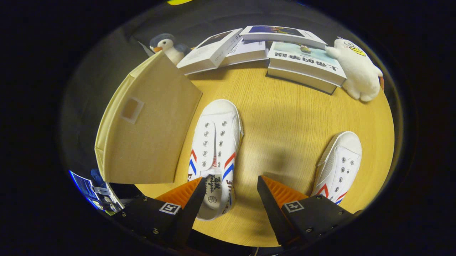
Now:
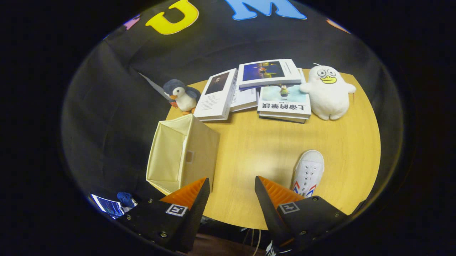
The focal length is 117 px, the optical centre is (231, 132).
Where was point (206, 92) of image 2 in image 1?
[199, 46]
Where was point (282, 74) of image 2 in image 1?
[301, 35]
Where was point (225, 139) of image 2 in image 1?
[209, 99]
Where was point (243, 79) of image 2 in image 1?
[250, 32]
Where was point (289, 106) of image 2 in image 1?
[315, 62]
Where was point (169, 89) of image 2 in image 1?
[155, 41]
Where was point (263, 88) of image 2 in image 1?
[276, 42]
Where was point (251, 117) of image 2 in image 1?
[253, 75]
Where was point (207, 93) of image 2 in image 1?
[200, 46]
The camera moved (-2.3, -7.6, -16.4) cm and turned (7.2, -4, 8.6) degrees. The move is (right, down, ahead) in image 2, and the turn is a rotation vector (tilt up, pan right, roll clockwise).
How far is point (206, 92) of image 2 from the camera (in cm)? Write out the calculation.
Same point in image 1: (199, 46)
Lens distortion: too large to triangulate
Depth by eye ≈ 50.0 cm
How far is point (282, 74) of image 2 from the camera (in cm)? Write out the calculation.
Same point in image 1: (301, 35)
Lens distortion: too large to triangulate
Depth by eye ≈ 34.1 cm
